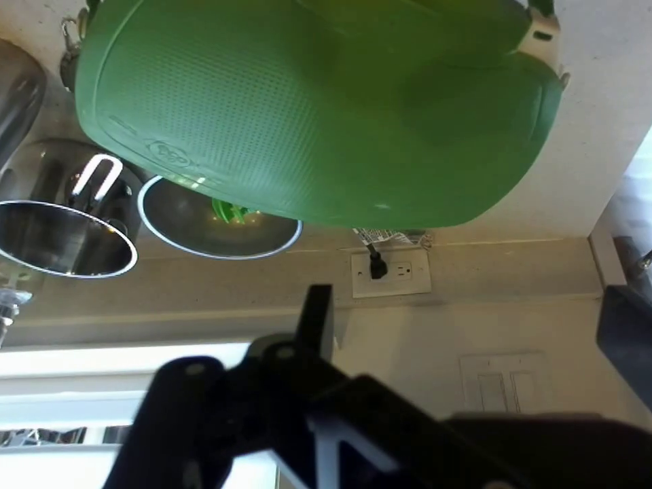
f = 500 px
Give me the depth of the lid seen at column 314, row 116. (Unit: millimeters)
262 millimeters

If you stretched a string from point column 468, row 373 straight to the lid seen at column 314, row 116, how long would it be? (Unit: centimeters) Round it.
54 centimeters

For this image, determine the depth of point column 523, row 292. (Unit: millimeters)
738 millimeters

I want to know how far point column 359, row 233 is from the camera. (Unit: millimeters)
740 millimeters

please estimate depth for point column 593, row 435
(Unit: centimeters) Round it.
9 centimeters

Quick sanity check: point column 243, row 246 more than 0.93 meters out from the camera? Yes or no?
no

